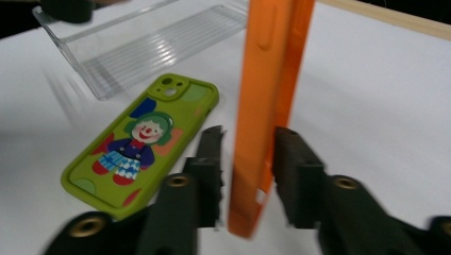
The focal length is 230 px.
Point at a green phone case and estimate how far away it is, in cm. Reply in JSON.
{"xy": [113, 176], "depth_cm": 17.8}
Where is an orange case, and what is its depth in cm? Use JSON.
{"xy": [279, 17], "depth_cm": 5.9}
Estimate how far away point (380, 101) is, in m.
0.220
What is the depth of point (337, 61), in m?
0.265
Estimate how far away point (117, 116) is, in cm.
23.7
